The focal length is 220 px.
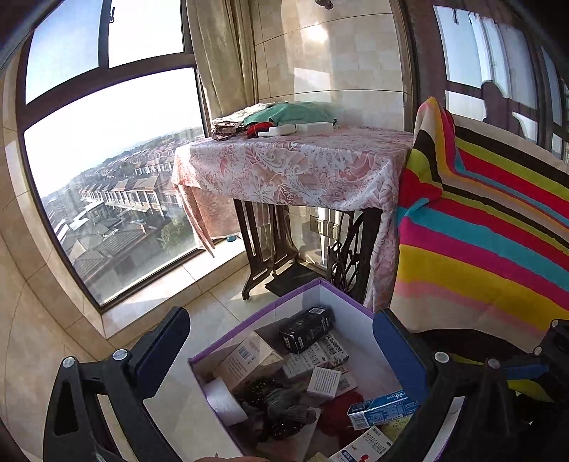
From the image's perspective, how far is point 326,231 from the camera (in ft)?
3.195

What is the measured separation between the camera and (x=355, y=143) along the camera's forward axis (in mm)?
341

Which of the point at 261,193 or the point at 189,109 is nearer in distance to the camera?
the point at 261,193

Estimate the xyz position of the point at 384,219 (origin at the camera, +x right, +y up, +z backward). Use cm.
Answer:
(13.5, 3.4, -26.2)

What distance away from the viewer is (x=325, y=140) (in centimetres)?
37.6

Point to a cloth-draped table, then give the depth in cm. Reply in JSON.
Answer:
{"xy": [294, 166], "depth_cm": 37.3}

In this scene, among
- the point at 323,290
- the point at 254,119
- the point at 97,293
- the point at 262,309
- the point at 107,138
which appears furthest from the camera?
the point at 97,293

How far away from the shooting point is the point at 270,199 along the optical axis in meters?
0.457

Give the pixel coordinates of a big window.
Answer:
(106, 185)

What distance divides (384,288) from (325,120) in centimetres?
53.1

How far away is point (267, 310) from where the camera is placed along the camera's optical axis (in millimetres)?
307

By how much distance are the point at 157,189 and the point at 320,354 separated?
1078 mm

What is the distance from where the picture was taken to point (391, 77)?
1.483 feet

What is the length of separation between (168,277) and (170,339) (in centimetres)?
115.2

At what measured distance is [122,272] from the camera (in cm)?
97.0

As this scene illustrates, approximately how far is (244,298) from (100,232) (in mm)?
818

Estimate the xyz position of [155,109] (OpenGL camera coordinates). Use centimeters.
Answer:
(-60.8, 66.0, -78.1)

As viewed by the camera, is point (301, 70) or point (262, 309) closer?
point (262, 309)

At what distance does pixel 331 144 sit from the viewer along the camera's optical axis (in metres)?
0.337
